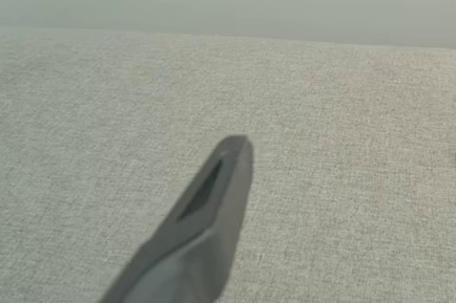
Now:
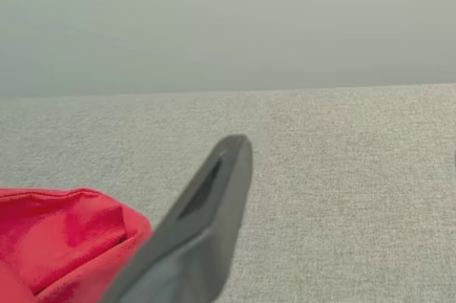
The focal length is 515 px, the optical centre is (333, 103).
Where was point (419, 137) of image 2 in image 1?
out of view
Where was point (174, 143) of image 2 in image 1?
[280, 84]
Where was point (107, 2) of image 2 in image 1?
out of view
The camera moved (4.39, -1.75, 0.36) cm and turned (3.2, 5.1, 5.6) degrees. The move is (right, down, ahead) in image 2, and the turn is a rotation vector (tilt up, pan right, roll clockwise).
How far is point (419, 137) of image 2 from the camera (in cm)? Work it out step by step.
In image 1: out of view, so can't triangulate
Depth ≈ 38.4 cm
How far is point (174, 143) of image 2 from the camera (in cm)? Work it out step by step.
In image 1: (280, 84)
Lens distortion: small
Corrected for the turn = (280, 84) rotated by (-3.2, -5.1, -5.6) degrees = (233, 120)
Disparity in x = 233 - 174 = 59 px
Pixels from centre = 233 - 333 = -100 px
Depth = (focal length · move right - pixels from centre · move ahead) / disparity = (515 · 4.39 - (-100) · 0.36) / 59 = (2260.85 - (-36)) / 59 = 2296.85 / 59 = 38.9 cm
